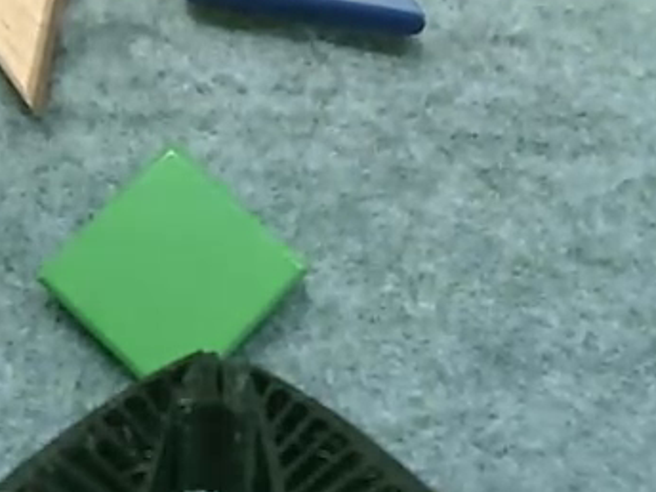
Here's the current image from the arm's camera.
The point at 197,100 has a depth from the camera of 17.0 cm.
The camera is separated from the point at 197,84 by 17.0 cm.
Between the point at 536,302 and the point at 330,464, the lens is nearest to the point at 330,464.
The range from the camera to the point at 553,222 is 17.5 cm.
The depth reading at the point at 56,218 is 16.4 cm.
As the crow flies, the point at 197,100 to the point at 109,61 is 1.9 cm.
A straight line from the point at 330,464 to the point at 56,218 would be 8.7 cm long.
